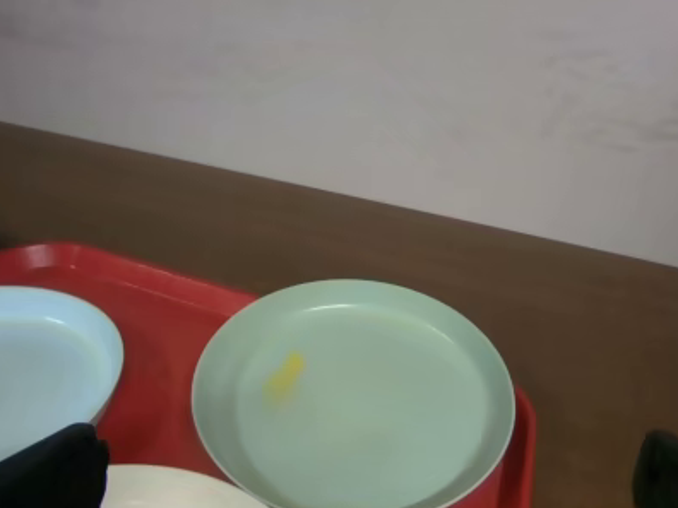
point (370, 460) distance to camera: 0.302 m
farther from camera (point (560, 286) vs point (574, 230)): Point (574, 230)
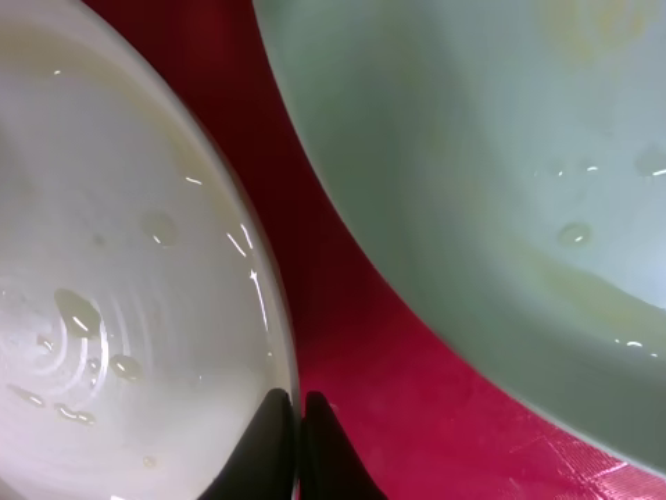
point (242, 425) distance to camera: 0.118 m
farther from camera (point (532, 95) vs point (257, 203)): Point (257, 203)
